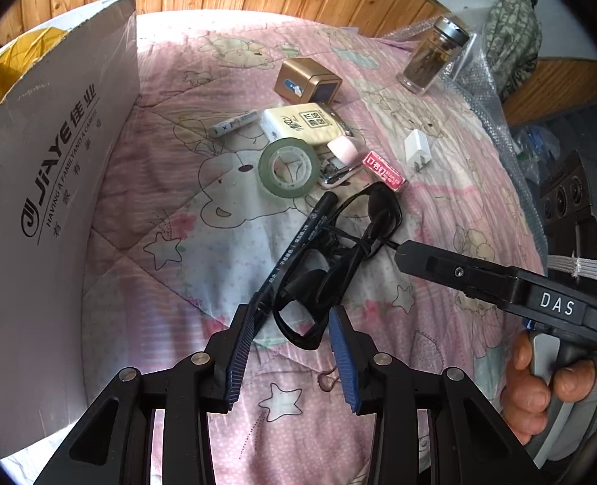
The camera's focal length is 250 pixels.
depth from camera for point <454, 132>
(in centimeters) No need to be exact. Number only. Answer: 38
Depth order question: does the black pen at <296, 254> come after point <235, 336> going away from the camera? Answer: Yes.
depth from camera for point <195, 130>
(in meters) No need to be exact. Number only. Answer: 0.19
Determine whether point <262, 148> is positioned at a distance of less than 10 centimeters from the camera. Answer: No.
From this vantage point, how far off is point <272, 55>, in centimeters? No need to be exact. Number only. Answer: 29
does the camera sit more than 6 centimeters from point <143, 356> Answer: Yes.
